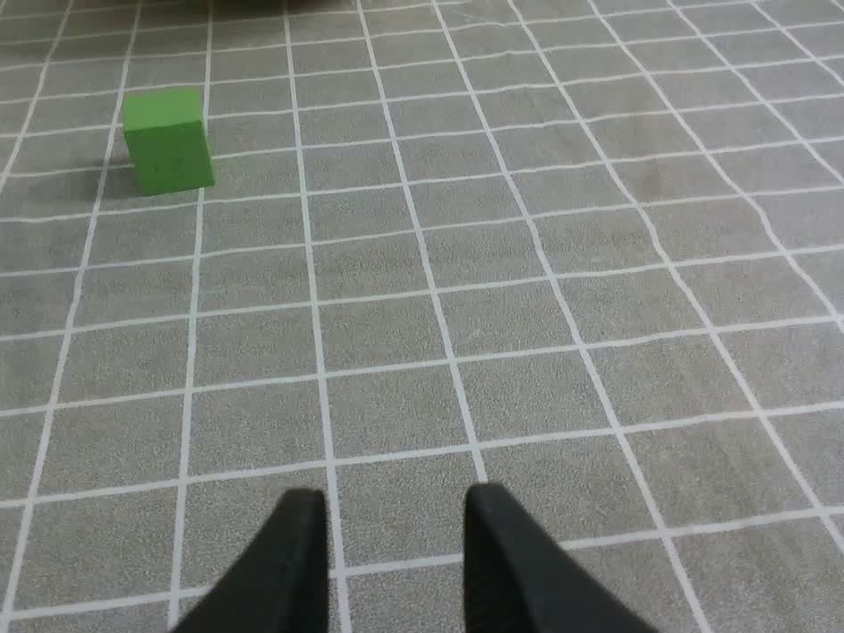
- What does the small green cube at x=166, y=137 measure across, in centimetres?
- Around 3.3 centimetres, I'd say.
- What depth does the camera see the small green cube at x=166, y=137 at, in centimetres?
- It's roughly 34.9 centimetres from the lens.
